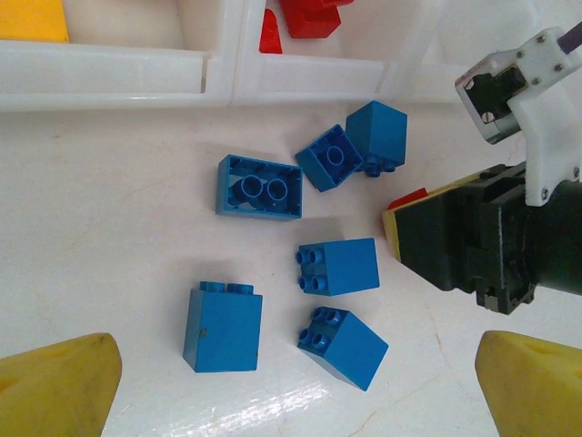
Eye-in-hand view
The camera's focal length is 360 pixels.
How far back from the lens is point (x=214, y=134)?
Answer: About 22.1 centimetres
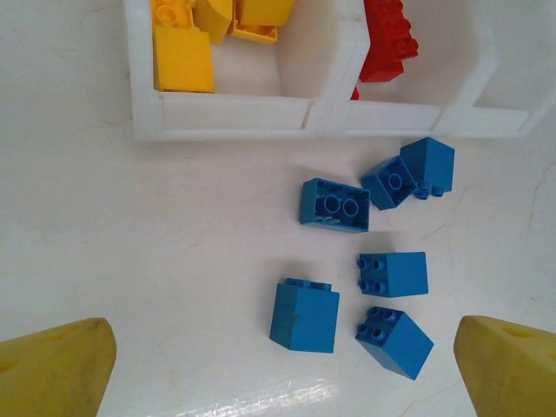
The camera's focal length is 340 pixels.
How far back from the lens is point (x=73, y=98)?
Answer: About 20.2 centimetres
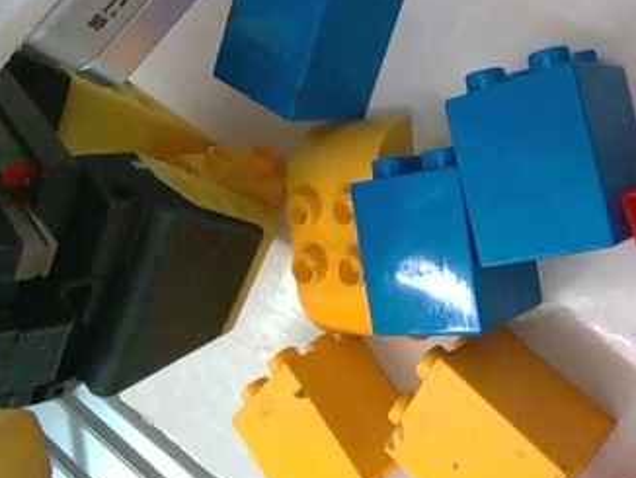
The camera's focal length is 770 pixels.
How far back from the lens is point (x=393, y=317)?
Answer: About 18.6 centimetres
